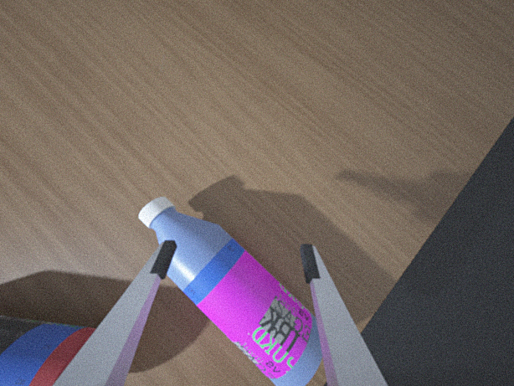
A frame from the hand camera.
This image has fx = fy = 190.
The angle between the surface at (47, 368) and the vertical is 50°.
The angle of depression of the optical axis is 78°.
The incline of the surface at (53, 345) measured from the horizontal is 64°.
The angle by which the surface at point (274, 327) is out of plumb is 78°.
